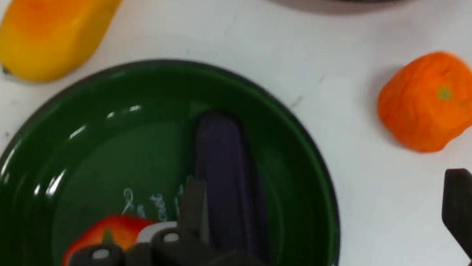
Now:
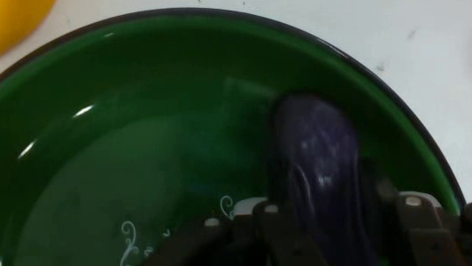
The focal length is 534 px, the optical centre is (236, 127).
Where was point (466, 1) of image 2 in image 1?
[357, 61]
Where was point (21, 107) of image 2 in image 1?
[73, 109]
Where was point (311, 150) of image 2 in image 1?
[240, 139]
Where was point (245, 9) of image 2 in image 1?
[217, 57]
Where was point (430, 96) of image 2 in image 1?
[329, 119]
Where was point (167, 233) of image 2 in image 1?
[153, 196]
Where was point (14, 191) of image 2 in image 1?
[63, 161]
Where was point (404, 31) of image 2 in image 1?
[316, 77]
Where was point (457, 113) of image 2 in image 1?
[345, 131]
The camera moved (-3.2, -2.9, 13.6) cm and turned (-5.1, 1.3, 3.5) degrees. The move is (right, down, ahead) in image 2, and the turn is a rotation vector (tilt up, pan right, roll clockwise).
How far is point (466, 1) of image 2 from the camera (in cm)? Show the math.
In image 1: (357, 61)
Lens distortion: small
With the camera's turn undone = (357, 61) rotated by (5.1, -1.3, -3.5) degrees = (340, 6)
Shift in x = 340 - 466 = -126 px
Pixels from centre = 340 - 236 = 104 px
Depth = (focal length · move right - pixels from centre · move ahead) / shift = (534 · (-3.2) - 104 · 13.6) / (-126) = (-1708.8 - 1414.4) / (-126) = -3123.2 / (-126) = 24.8 cm
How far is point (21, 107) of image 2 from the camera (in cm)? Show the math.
In image 1: (73, 109)
Lens distortion: small
With the camera's turn undone = (73, 109) rotated by (5.1, -1.3, -3.5) degrees = (56, 71)
Shift in y = 71 - 107 = -36 px
Pixels from centre = 71 - 127 = -56 px
Depth = (focal length · move down - pixels from centre · move ahead) / shift = (534 · (-2.9) - (-56) · 13.6) / (-36) = (-1548.6 - (-761.6)) / (-36) = -787 / (-36) = 21.9 cm
